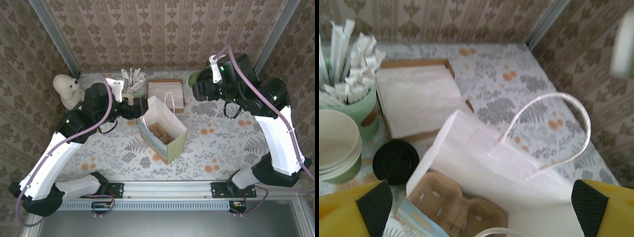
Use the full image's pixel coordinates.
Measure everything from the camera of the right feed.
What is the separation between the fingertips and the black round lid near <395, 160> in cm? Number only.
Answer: 36.5
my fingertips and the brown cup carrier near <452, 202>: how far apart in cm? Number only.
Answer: 33.5
